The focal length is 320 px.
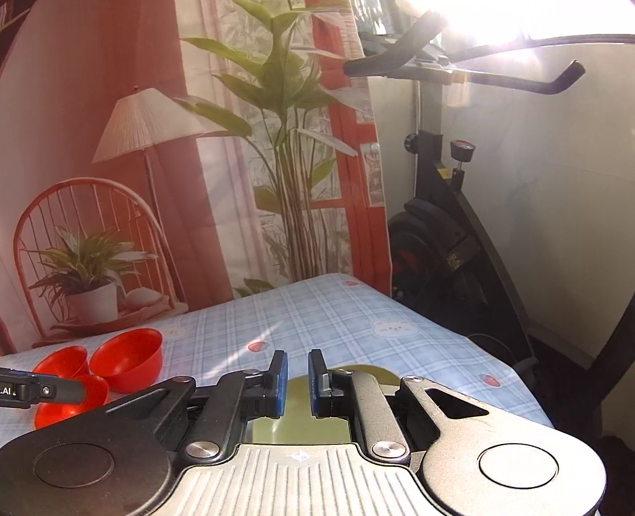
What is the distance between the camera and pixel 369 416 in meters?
0.067

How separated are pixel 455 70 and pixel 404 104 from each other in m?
0.361

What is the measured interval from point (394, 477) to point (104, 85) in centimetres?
72.9

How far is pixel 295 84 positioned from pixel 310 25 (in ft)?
0.510

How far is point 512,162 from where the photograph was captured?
2.415ft

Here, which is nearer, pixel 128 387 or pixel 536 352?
pixel 128 387

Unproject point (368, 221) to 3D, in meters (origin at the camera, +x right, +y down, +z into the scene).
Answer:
(0.117, -0.085, 0.726)

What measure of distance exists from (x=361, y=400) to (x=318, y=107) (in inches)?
25.79

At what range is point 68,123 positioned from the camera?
1.517 feet

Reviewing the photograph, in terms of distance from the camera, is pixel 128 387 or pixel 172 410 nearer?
pixel 172 410

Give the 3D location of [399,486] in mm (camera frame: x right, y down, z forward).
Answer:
(15, 39, 43)

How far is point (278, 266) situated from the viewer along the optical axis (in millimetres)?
710

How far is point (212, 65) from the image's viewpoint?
0.530m

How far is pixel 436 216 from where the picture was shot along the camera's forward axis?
70.1 centimetres

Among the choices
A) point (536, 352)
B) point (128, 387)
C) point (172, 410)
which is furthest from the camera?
point (536, 352)

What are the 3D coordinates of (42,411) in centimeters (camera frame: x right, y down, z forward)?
(-33.8, 18.2, 24.2)

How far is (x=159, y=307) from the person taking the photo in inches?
25.74

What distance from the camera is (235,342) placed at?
0.436 m

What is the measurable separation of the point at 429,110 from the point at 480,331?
50.6 centimetres

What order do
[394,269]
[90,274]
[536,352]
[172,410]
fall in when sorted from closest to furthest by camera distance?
[172,410] < [536,352] < [90,274] < [394,269]

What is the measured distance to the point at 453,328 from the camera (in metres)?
0.692

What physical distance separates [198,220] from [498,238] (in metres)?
0.821
